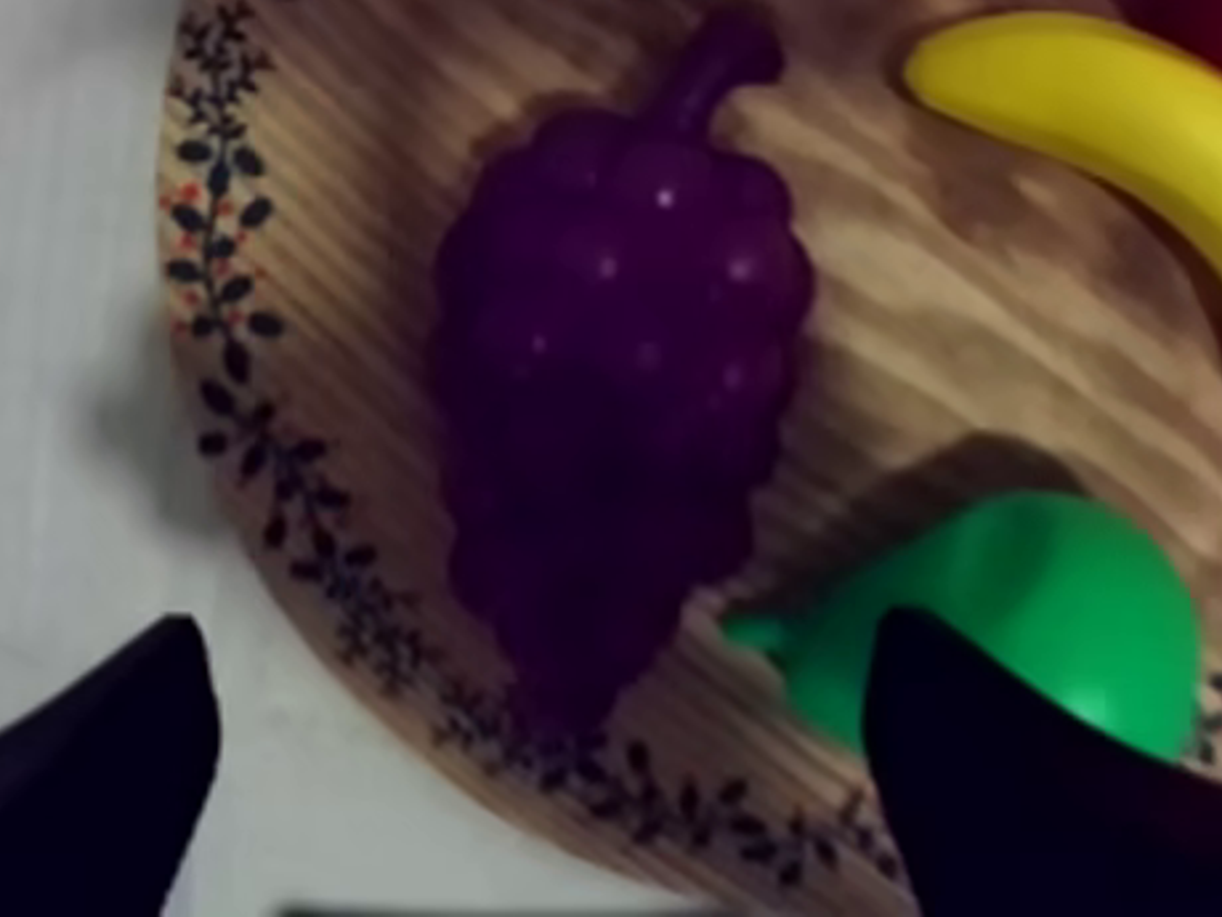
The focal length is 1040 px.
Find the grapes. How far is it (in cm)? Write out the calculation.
Position in the image: (617, 397)
Endpoints: (435, 391), (798, 358)
Span in the image = sqrt((798 - 435)^2 + (391 - 358)^2) = 364 px
Real span: about 5.9 cm
Distance from the camera = focal length * real span / span in the image = 1040 * 5.9 / 364 = 16.9 cm
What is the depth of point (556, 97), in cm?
18.7
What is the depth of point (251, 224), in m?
0.192
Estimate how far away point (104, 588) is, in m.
0.223
